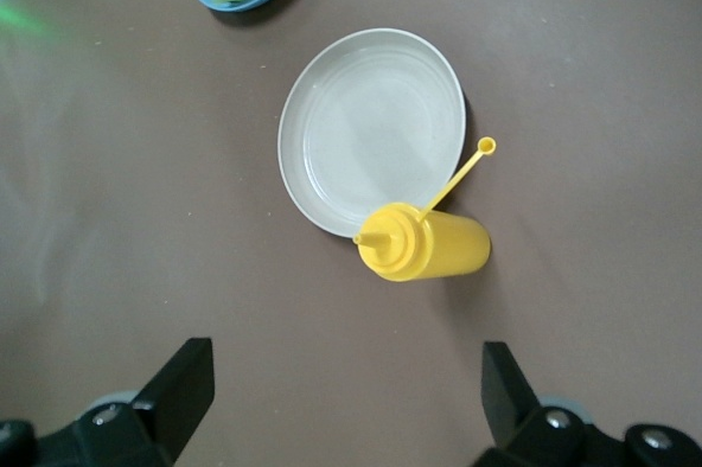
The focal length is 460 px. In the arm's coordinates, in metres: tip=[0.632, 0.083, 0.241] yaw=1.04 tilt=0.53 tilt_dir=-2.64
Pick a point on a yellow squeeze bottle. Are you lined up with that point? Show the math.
Yellow squeeze bottle: at (407, 242)
Where the gripper would land: (497, 292)
Error right in the image ≈ -0.017 m
Error up in the image ≈ 0.040 m
Image right, in the arm's axes = (cos(yaw), sin(yaw)) = (cos(1.04), sin(1.04)) = (0.506, 0.862)
Image up, in the arm's axes = (-sin(yaw), cos(yaw)) = (-0.862, 0.506)
Move = error right × image right + error up × image up = -0.017 × (0.506, 0.862) + 0.040 × (-0.862, 0.506) = (-0.043, 0.006) m
Target = tip + move = (0.632, 0.083) + (-0.043, 0.006) = (0.589, 0.089) m
Length of the move = √((-0.043)² + 0.006²) = 0.043 m
Lined up (within 0.02 m)? 0.043 ≥ 0.02, so no
